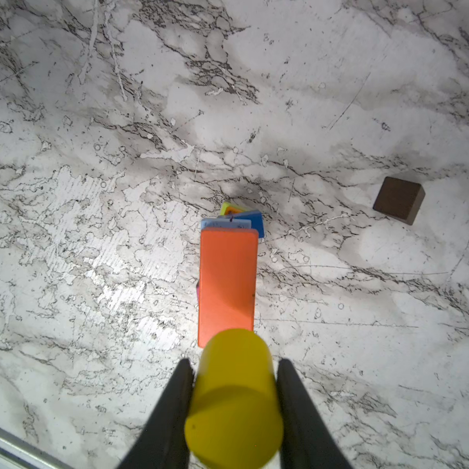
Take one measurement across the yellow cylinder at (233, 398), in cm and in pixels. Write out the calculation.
Real size ≈ 2.6 cm
Edge pixels: (191, 398), (278, 398)
Size in the image = 278 - 191 = 87 px
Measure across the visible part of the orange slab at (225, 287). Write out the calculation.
Real size ≈ 2.9 cm
Edge pixels: (199, 287), (254, 288)
Size in the image = sqrt((254 - 199)^2 + (288 - 287)^2) = 55 px
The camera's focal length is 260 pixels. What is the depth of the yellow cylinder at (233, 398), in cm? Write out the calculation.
Depth = focal length * real size / size in the image = 260 * 2.6 / 87 = 7.8 cm
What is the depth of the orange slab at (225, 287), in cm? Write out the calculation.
Depth = focal length * real size / size in the image = 260 * 2.9 / 55 = 13.7 cm
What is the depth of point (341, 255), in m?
0.239
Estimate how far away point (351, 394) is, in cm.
25.4
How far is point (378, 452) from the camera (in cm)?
26.0
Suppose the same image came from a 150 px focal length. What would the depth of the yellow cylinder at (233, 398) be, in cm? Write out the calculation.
Depth = focal length * real size / size in the image = 150 * 2.6 / 87 = 4.5 cm
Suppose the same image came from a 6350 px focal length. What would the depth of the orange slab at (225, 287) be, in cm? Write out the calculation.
Depth = focal length * real size / size in the image = 6350 * 2.9 / 55 = 334.8 cm
